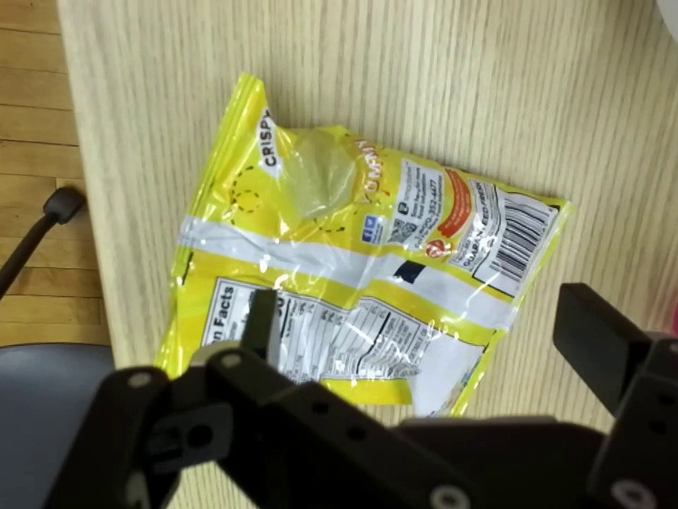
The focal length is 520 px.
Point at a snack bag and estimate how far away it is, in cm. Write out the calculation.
Location: (399, 246)
Opposite edges: (186, 216), (498, 340)
Size in the image = √((498 − 186)² + (340 − 216)²) = 336 px
Real size ≈ 13.9 cm
Depth = focal length × real size ÷ size in the image = 520 × 13.9 ÷ 336 = 21.5 cm
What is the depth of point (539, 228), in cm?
21.4
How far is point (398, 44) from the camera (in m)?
0.203
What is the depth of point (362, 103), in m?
0.209
